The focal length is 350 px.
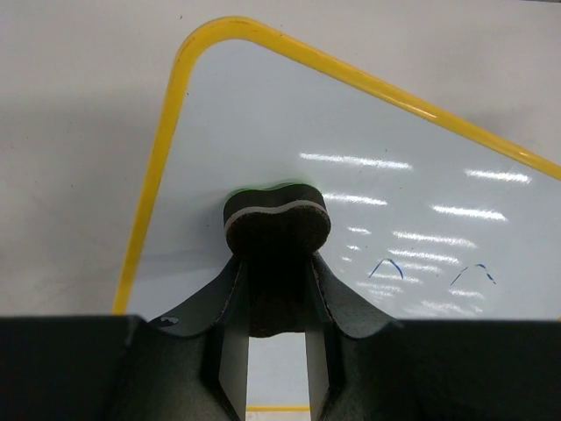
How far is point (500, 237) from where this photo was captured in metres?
0.163

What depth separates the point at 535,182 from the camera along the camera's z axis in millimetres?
159

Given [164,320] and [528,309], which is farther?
[528,309]

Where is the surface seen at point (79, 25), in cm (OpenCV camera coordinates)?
(-12.4, -11.6, 20.8)

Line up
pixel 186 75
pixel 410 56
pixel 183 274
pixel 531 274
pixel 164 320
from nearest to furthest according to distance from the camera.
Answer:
pixel 164 320 < pixel 186 75 < pixel 183 274 < pixel 531 274 < pixel 410 56

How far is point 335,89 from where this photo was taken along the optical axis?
4.51 inches

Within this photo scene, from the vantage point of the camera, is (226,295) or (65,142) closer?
(226,295)

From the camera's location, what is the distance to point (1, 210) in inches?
7.37

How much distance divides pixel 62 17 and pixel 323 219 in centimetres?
20.7

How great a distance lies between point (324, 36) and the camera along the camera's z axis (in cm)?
28.9

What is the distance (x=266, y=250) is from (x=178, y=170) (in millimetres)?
42

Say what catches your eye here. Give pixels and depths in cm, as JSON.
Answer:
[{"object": "whiteboard", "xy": [263, 122], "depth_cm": 11.6}]

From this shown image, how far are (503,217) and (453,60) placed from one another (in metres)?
0.280

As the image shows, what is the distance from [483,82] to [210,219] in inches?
15.60

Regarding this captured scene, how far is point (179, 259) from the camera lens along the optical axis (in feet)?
0.449

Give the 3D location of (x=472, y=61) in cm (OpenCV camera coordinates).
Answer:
(21.3, -17.3, 38.1)

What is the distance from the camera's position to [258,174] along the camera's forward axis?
0.415 ft

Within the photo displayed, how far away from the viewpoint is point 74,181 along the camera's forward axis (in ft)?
0.666
